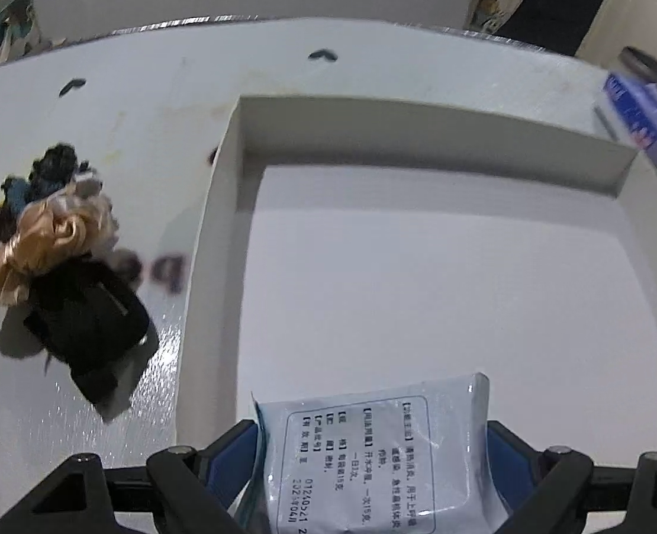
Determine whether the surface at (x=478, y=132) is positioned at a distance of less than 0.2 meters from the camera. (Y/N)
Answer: N
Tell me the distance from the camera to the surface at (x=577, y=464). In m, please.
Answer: 0.081
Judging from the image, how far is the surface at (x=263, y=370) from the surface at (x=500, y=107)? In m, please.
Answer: 0.331
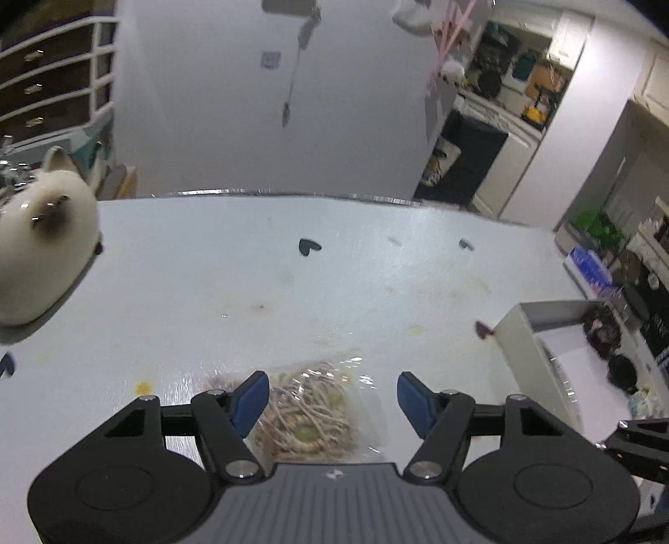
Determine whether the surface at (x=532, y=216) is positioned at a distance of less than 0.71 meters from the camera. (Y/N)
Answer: N
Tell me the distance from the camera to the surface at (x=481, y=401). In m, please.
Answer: 0.273
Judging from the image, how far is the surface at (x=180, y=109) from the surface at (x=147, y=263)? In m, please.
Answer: 0.758
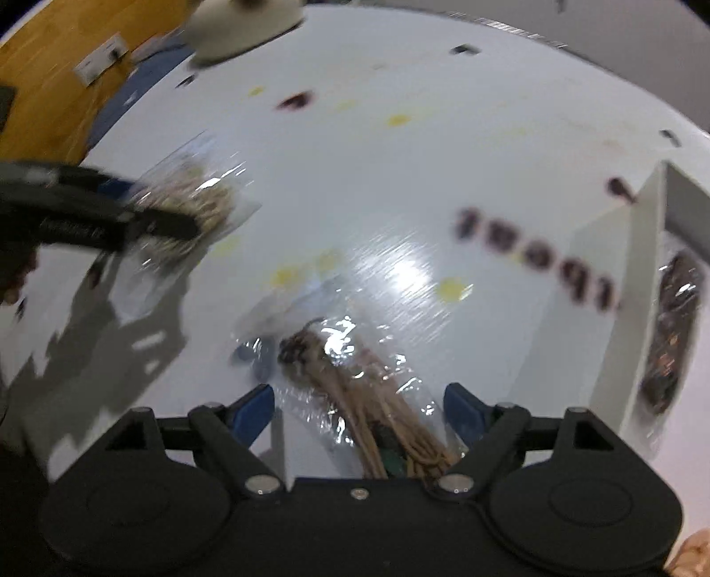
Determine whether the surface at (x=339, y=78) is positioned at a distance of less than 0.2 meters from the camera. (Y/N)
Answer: N
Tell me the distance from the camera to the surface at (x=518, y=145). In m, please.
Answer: 0.213
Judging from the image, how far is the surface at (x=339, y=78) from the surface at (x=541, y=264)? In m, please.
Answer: 0.253
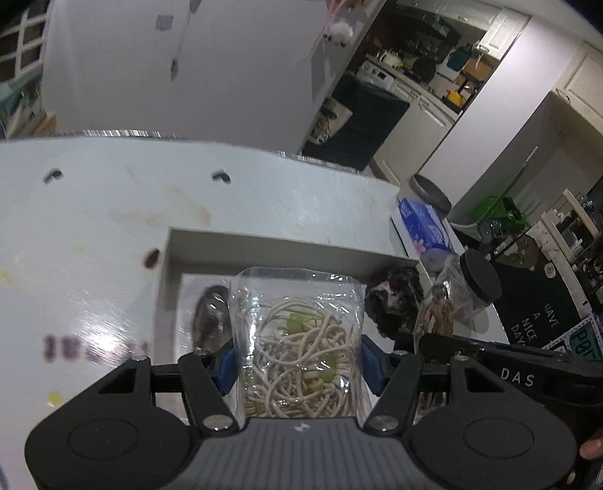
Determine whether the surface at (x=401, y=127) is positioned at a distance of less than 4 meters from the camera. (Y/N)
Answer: Y
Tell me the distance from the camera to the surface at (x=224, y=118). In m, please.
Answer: 0.929
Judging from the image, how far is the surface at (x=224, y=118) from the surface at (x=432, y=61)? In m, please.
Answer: 2.484
